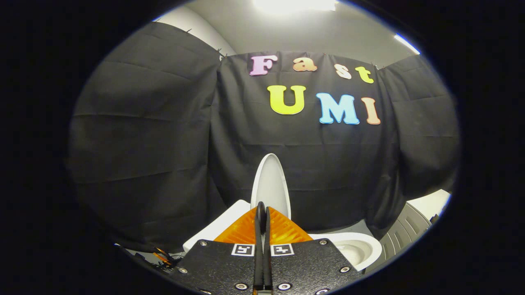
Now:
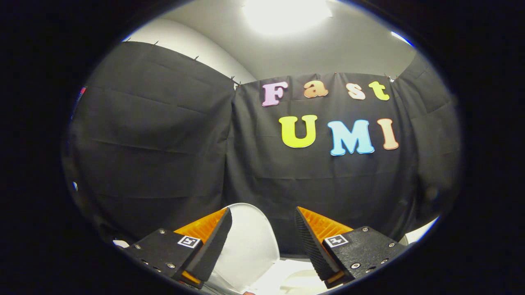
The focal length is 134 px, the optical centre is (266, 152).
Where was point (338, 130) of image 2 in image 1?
[327, 100]
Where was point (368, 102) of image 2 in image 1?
[353, 82]
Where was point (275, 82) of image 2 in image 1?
[265, 55]
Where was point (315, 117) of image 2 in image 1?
[303, 88]
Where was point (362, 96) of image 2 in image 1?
[349, 76]
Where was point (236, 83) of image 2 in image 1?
[221, 55]
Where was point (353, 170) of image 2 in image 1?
[341, 138]
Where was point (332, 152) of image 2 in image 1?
[321, 120]
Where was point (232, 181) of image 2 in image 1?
[218, 150]
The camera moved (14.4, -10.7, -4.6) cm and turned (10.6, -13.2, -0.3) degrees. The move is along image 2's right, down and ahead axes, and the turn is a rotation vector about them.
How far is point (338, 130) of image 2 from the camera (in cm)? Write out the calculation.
Same point in image 1: (327, 100)
Lens distortion: too large to triangulate
Estimated depth ≈ 93.3 cm
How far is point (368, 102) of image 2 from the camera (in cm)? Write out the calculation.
Same point in image 1: (353, 82)
Lens distortion: too large to triangulate
Estimated depth ≈ 86.1 cm
